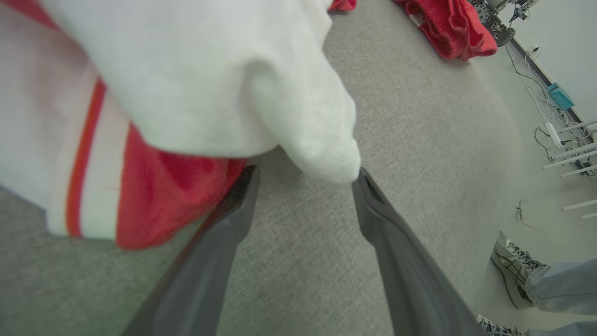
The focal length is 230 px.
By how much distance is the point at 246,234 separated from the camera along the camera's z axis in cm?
8.4

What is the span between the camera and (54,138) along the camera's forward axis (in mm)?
72

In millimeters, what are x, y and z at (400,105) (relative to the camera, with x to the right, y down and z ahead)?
(83, -45, 185)

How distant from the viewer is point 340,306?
0.336 feet

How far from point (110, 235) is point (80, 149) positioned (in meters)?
0.028

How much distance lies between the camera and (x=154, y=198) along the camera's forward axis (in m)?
0.072

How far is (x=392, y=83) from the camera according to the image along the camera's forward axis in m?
0.193

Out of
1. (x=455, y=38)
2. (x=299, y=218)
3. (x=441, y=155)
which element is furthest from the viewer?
(x=455, y=38)

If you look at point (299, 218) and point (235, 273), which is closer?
point (235, 273)

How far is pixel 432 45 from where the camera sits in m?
0.283

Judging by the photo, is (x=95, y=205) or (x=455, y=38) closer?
(x=95, y=205)

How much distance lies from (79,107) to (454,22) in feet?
1.094

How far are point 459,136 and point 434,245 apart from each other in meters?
0.130

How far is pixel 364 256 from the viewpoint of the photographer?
0.384 ft

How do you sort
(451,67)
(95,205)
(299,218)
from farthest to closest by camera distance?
(451,67), (299,218), (95,205)

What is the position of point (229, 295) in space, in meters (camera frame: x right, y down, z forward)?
(-0.025, 0.049, 0.082)

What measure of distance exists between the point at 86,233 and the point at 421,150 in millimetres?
198

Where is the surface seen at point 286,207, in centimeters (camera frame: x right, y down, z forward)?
(-0.5, 2.1, 10.4)

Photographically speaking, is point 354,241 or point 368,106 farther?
point 368,106

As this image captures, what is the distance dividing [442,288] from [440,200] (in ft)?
0.447

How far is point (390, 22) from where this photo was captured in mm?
250

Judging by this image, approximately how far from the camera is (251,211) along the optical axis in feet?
0.290

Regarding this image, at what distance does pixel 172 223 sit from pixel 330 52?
15.0cm
